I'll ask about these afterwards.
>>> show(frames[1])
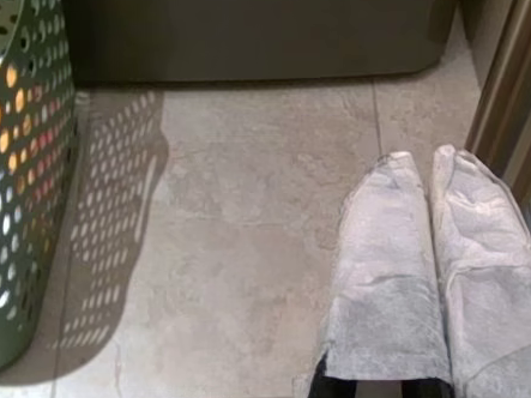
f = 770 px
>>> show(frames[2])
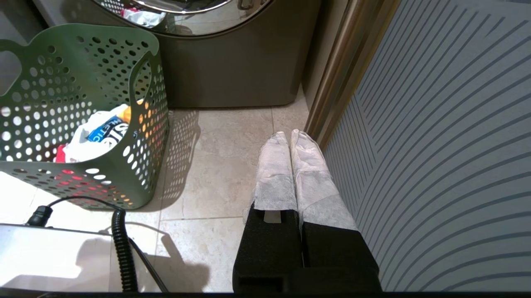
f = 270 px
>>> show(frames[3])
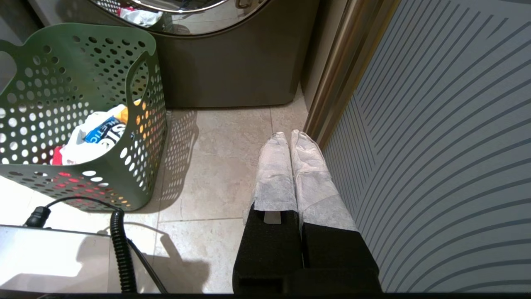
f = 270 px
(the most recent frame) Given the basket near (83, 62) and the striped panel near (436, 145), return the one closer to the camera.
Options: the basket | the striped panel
the striped panel
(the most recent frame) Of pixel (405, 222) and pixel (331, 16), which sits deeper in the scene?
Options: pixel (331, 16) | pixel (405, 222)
pixel (331, 16)
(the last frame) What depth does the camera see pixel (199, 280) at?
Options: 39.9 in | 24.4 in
24.4 in
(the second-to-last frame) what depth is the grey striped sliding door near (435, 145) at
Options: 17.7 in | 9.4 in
9.4 in
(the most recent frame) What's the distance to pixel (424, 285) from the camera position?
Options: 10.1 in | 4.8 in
10.1 in
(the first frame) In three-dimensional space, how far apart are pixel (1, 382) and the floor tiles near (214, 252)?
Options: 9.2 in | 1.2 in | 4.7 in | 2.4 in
9.2 in
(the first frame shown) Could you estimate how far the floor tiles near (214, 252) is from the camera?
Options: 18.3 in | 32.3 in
32.3 in
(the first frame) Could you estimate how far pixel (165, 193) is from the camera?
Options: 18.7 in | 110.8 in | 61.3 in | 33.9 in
33.9 in
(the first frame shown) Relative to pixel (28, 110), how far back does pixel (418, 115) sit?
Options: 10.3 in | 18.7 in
10.3 in
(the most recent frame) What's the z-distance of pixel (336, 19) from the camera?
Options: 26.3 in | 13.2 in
26.3 in
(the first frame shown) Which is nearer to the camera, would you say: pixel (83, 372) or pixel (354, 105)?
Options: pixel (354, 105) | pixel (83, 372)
pixel (83, 372)
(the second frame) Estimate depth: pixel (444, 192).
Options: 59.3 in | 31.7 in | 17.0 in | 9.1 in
9.1 in
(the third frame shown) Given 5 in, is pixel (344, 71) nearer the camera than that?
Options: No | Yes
No
